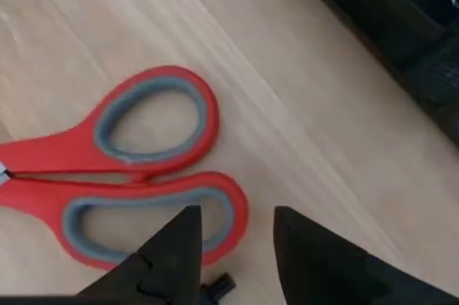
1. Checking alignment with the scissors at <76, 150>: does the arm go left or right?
Left
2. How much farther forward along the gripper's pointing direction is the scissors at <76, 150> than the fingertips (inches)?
1.4 in
